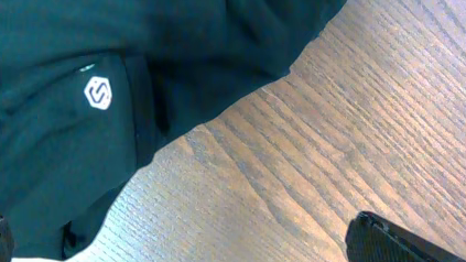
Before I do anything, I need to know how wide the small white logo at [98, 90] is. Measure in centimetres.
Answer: It measures about 1.6 cm.
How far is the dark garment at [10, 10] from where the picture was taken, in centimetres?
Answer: Maybe 23.3 cm.
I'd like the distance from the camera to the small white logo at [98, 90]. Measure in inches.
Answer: It's 8.3 in away.
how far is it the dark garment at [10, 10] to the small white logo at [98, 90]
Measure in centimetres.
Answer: That's roughly 8.6 cm.
